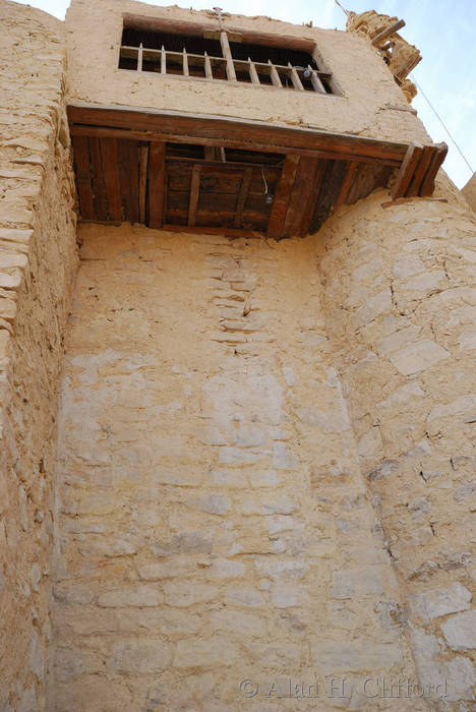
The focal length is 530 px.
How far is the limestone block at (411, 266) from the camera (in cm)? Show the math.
Edge pixels: (392, 268), (425, 268)
Actual size ≈ 29.2 cm
Size in the image = 425 - 392 = 33 px
Depth = focal length * actual size / size in the image = 530 * 29.2 / 33 = 469.0 cm
